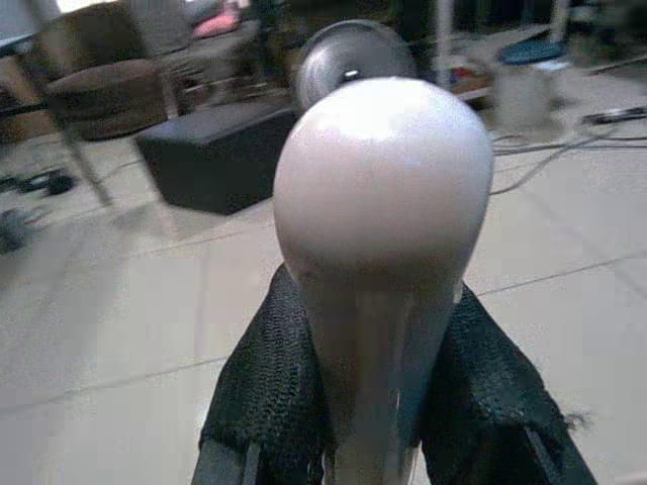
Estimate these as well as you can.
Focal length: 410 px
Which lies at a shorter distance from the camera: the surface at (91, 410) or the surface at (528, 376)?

The surface at (528, 376) is closest.

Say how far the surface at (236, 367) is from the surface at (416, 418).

They're about 3.0 centimeters apart.

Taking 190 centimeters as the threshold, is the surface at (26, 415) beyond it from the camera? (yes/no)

No.

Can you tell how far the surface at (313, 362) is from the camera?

The camera is 5.9 centimeters from the surface at (313, 362).

